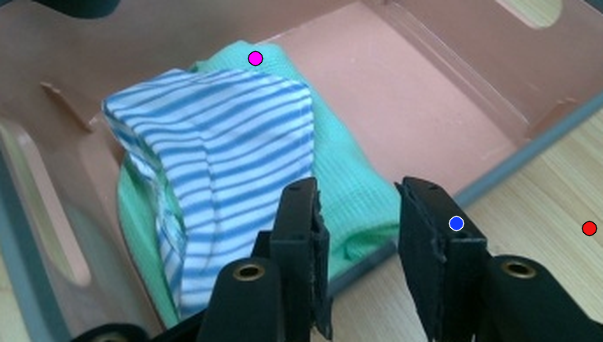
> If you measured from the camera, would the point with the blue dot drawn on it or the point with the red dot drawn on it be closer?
The point with the blue dot drawn on it.
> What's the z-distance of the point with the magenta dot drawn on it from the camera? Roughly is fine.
Depth: 23cm.
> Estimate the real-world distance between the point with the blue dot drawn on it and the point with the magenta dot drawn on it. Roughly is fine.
My estimate is 18cm.
